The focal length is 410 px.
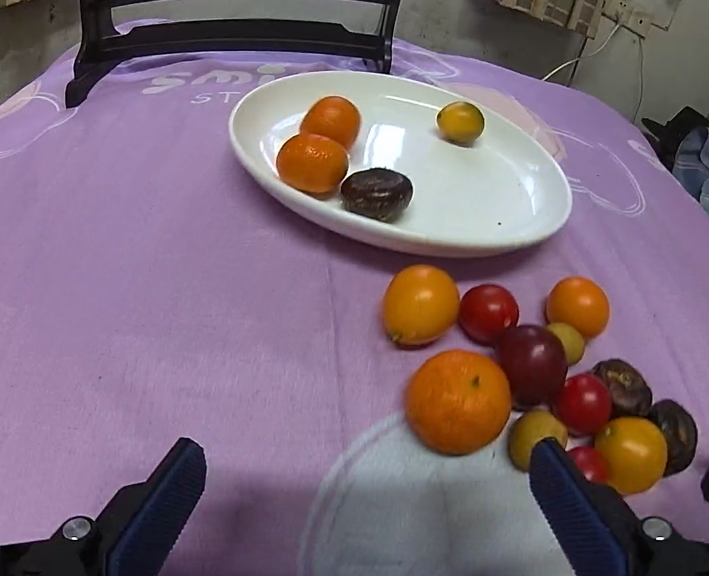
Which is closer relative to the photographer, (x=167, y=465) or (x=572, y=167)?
(x=167, y=465)

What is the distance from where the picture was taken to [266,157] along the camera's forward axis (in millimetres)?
276

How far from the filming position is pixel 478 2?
0.858 meters

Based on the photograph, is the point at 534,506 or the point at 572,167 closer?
the point at 534,506

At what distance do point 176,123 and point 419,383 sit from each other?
0.951ft

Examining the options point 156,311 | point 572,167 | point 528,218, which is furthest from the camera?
point 572,167

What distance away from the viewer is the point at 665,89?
3.145 feet

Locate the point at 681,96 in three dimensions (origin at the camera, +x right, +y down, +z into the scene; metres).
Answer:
(1.094, -0.698, 0.960)

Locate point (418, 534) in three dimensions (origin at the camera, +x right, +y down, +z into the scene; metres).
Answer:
(0.025, 0.096, 0.139)

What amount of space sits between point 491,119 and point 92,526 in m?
0.405

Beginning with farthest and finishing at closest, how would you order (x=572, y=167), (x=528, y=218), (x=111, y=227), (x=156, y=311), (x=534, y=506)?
(x=572, y=167), (x=528, y=218), (x=111, y=227), (x=156, y=311), (x=534, y=506)

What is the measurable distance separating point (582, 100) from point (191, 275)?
62.8cm

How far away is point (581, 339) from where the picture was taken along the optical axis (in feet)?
0.648

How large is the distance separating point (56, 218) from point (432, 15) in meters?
1.032

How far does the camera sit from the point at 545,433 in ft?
0.502

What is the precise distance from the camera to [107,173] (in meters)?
0.254

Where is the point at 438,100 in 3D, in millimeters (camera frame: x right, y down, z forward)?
(80, -185, 369)

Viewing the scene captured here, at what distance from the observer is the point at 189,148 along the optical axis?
28.4 centimetres

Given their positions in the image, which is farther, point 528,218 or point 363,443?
point 528,218

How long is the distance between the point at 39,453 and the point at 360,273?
0.609 feet

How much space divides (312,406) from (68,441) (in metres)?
0.112

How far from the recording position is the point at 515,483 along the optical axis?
6.21 inches

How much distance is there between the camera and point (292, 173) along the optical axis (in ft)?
0.769
